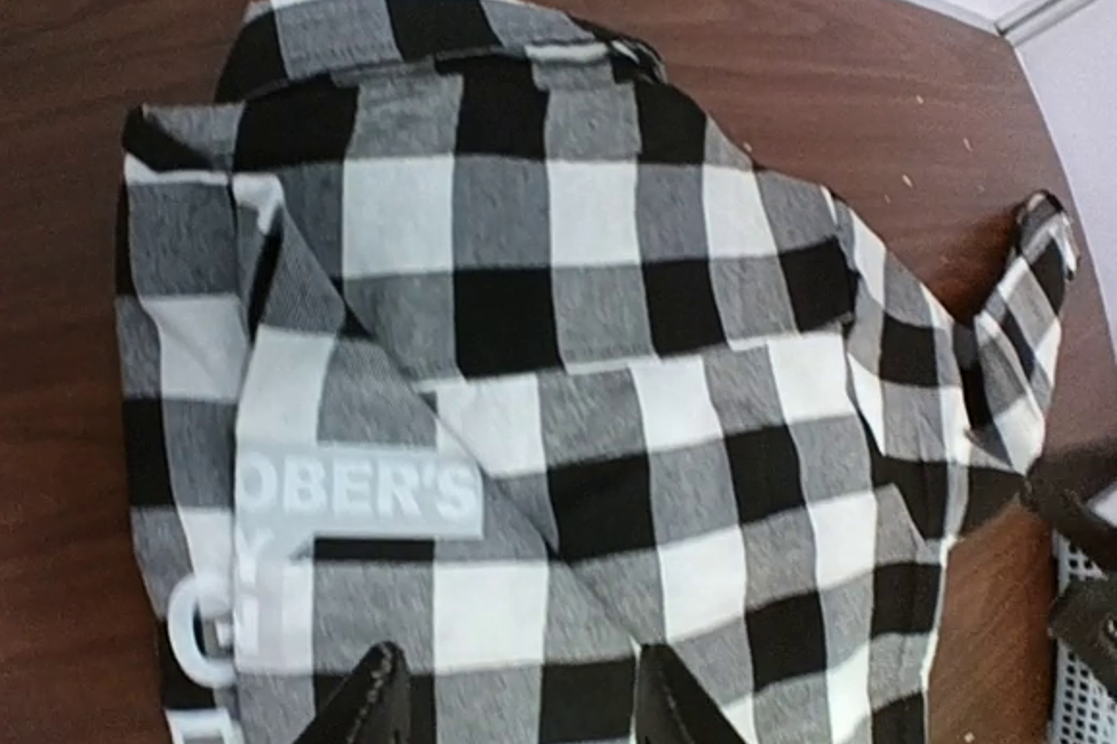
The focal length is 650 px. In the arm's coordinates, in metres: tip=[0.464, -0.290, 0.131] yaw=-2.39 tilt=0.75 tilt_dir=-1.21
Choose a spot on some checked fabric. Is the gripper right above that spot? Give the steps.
Checked fabric: pixel (449, 230)
Spot straight below the gripper: (408, 591)
Offset right in the image ≈ 0.011 m
Offset up in the image ≈ 0.120 m
Image right, in the arm's axes = (cos(yaw), sin(yaw)) = (cos(-2.39), sin(-2.39)) = (-0.731, -0.683)
Image up, in the arm's axes = (-sin(yaw), cos(yaw)) = (0.683, -0.731)
Move = offset right · image right + offset up · image up = 0.011 · (-0.731, -0.683) + 0.120 · (0.683, -0.731) = (0.074, -0.095) m
New position = tip + move = (0.464, -0.290) + (0.074, -0.095) = (0.538, -0.385) m
Length of the move = √(0.074² + (-0.095)²) = 0.120 m
Lined up (within 0.02 m)? 0.120 ≥ 0.02, so no
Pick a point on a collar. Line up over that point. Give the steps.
Collar: pixel (319, 29)
Spot straight below the gripper: (408, 591)
Offset right in the image ≈ -0.044 m
Offset up in the image ≈ 0.174 m
Image right, in the arm's axes = (cos(yaw), sin(yaw)) = (cos(-2.39), sin(-2.39)) = (-0.731, -0.683)
Image up, in the arm's axes = (-sin(yaw), cos(yaw)) = (0.683, -0.731)
Move = offset right · image right + offset up · image up = -0.044 · (-0.731, -0.683) + 0.174 · (0.683, -0.731) = (0.151, -0.097) m
New position = tip + move = (0.464, -0.290) + (0.151, -0.097) = (0.615, -0.387) m
Length of the move = √(0.151² + (-0.097)²) = 0.179 m
Lined up to begin with (within 0.02 m)? 0.179 ≥ 0.02, so no
